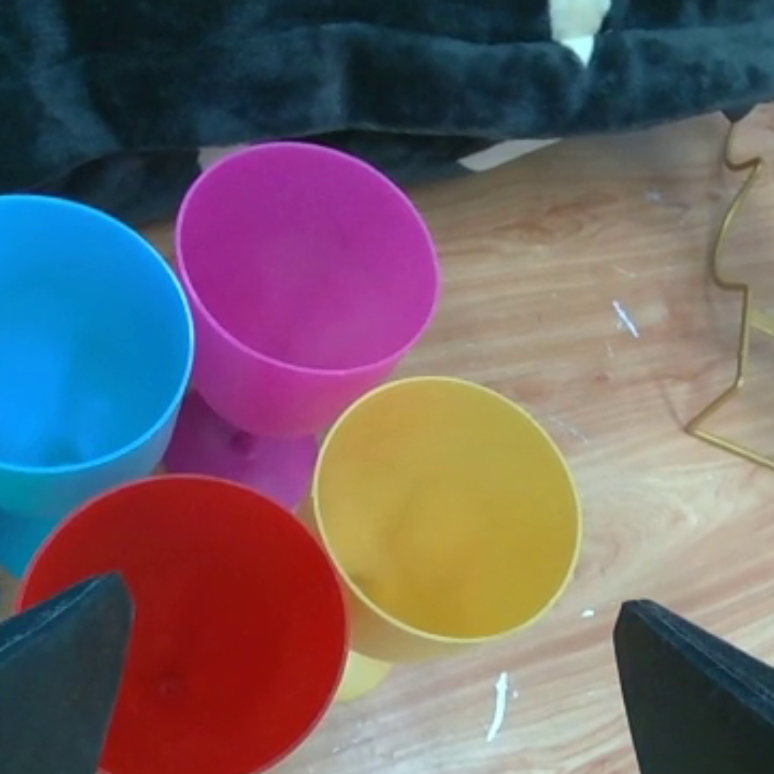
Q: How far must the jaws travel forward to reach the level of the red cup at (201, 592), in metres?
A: 0.071 metres.
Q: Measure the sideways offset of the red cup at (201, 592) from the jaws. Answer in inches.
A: Left by 2.3 inches.
